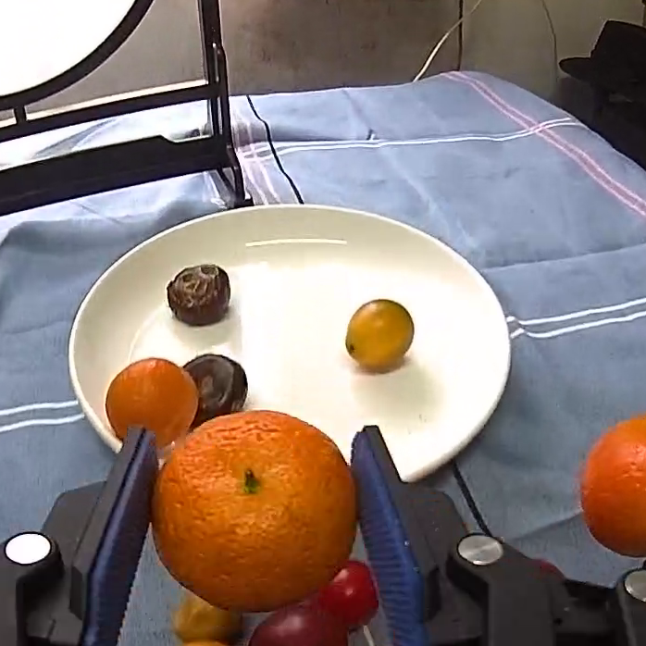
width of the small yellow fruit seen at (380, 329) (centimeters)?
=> 3.7
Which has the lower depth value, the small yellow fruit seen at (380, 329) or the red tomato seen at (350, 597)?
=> red tomato
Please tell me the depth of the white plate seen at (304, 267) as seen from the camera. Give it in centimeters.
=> 40.8
